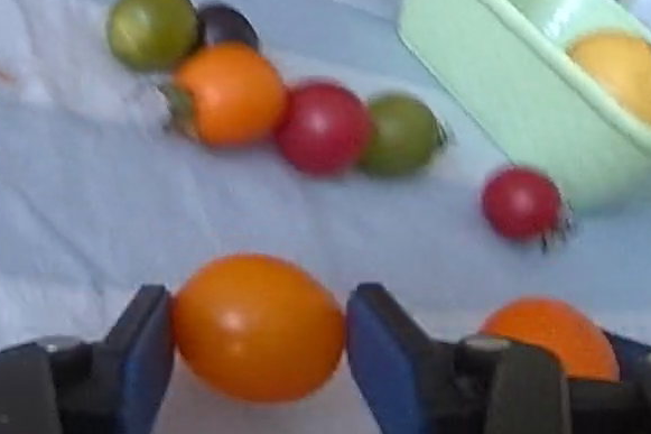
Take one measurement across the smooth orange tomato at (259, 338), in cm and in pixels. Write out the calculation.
Actual size ≈ 2.8 cm
Opposite edges: (259, 254), (259, 404)
Size in pixels = 404 - 254 = 150 px
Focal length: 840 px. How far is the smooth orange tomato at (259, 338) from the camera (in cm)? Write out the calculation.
Distance from the camera = focal length · actual size / size in pixels = 840 · 2.8 / 150 = 15.7 cm
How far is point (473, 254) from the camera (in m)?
0.27
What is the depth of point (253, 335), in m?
0.14
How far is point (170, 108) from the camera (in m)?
0.24
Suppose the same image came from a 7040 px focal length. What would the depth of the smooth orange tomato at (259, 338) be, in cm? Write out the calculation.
Distance from the camera = focal length · actual size / size in pixels = 7040 · 2.8 / 150 = 131.4 cm
